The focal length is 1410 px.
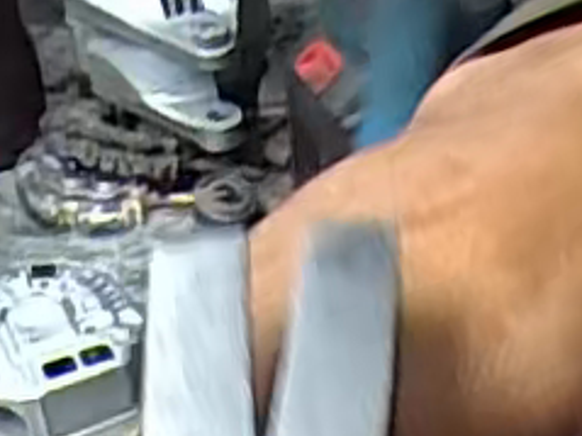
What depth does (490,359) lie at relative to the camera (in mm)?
188

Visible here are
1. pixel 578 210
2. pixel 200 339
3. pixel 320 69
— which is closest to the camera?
pixel 200 339

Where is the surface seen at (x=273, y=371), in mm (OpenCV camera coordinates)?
(-2, 19, 175)

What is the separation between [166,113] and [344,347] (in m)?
0.676

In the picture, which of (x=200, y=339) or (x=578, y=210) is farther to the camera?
(x=578, y=210)

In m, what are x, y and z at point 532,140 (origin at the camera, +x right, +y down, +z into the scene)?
(0.038, -0.012, 0.227)

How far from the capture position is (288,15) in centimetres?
102.2

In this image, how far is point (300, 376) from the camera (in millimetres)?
174

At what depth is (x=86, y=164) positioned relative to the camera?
33.12 inches

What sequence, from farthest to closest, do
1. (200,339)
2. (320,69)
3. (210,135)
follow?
(210,135) > (320,69) > (200,339)

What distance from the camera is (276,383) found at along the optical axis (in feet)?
0.571

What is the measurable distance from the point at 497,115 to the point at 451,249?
0.045 metres

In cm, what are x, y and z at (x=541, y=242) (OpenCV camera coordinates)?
(3.6, 0.3, 20.6)

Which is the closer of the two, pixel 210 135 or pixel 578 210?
pixel 578 210

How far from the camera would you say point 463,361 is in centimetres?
18.6

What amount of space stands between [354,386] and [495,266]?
0.118 ft

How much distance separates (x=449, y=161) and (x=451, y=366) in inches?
1.94

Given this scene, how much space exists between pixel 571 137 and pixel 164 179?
0.637 metres

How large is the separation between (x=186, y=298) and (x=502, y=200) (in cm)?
5.4

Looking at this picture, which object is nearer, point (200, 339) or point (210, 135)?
point (200, 339)

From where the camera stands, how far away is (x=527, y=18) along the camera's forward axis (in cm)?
28.1

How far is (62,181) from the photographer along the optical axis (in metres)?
0.845

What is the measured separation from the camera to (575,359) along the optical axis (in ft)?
0.640
